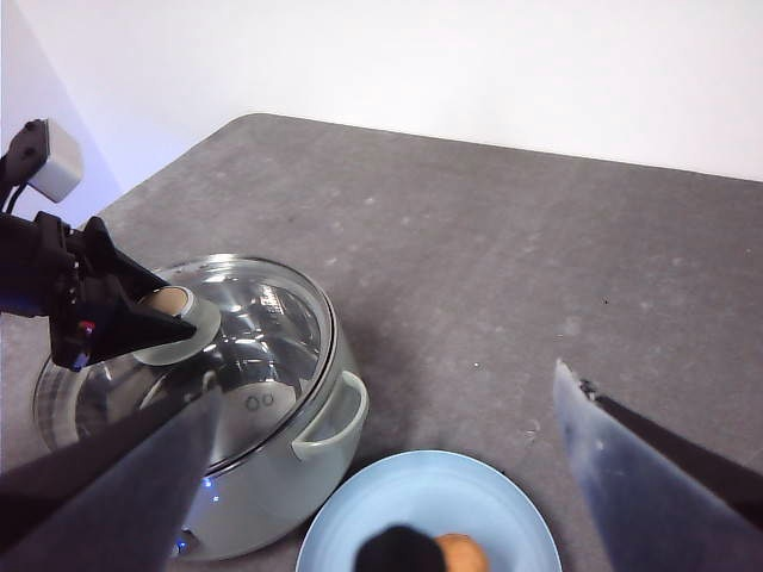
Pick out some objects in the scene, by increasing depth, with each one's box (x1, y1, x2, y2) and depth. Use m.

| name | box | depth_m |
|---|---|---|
| silver metal pot | [35, 255, 368, 560] | 0.396 |
| orange round object | [139, 286, 188, 316] | 0.407 |
| blue plate | [296, 450, 562, 572] | 0.463 |

